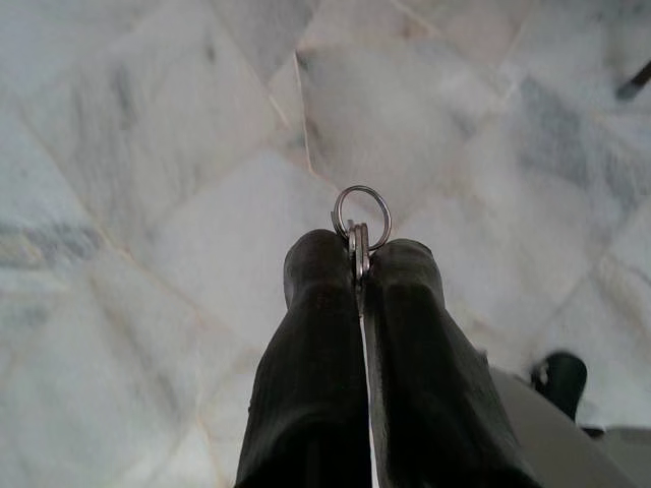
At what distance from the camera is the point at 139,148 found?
2.271ft

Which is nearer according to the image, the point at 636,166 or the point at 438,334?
the point at 438,334

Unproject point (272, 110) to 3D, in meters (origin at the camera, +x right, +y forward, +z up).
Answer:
(-0.092, 0.677, 0.220)

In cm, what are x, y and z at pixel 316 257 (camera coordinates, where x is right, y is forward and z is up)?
(-0.2, 8.5, -0.3)

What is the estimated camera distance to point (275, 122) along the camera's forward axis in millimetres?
676

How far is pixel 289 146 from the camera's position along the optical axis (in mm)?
672

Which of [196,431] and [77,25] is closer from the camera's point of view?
[196,431]

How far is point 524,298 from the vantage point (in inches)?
25.01

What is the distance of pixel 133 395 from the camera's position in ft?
2.185

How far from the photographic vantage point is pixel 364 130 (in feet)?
2.183

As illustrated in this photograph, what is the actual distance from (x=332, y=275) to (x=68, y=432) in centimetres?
79.2

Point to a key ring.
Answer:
(361,216)

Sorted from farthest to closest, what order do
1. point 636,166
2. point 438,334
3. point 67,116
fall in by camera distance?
1. point 67,116
2. point 636,166
3. point 438,334

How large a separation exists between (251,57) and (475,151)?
401 millimetres

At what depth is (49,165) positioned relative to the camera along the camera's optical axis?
703 millimetres

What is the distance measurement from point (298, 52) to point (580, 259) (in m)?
0.562

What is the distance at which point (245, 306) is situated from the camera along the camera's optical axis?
662 mm

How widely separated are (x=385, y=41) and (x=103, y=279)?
0.612 meters
